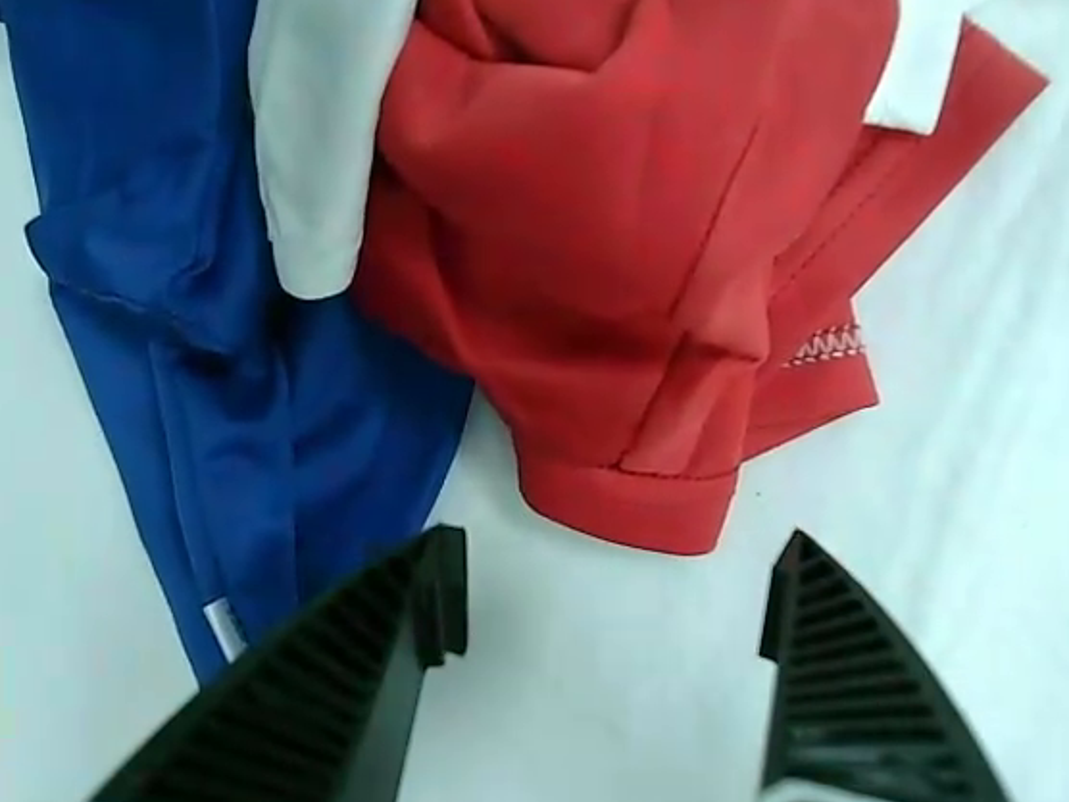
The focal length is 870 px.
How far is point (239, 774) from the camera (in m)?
0.083
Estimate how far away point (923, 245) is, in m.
0.179
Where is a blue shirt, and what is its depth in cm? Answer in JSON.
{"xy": [183, 297], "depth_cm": 19.6}
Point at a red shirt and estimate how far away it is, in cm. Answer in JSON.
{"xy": [643, 222], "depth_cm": 12.7}
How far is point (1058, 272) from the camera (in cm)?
17.2
